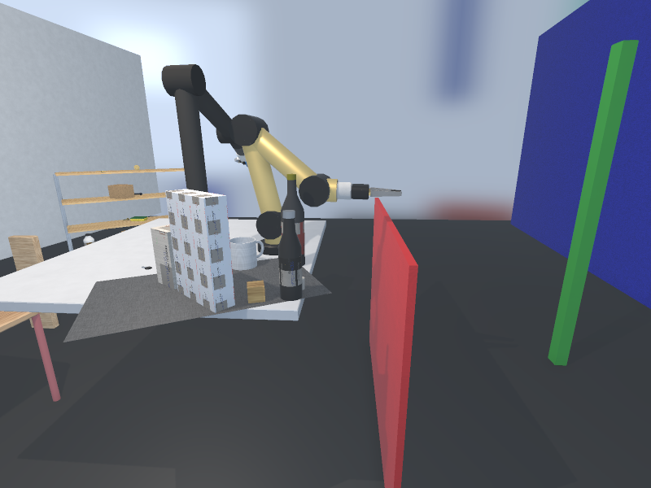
- Compare the mug at (244,252) with pixel (457,394): which one is closer to the camera?
- the mug at (244,252)
- Is pixel (240,158) further back in the scene than the bottle at (290,260)? Reply YES or NO.
- YES
- I need the depth offset of pixel (70,344) relative to the box at (202,247), please.
- 1204 millimetres
- From where the camera stands, is the block at (255,291) or pixel (184,420) closer?
- the block at (255,291)
- Distance of pixel (172,212) from camera < 600 millimetres? Reply YES or NO.
- NO
- What distance is pixel (134,217) from the camera at?
- 2594 millimetres
- Along the viewing direction, how far away is pixel (229,275)?
- 830 millimetres
- distance from the mug at (244,252) to the block at (255,291)?
- 258 millimetres
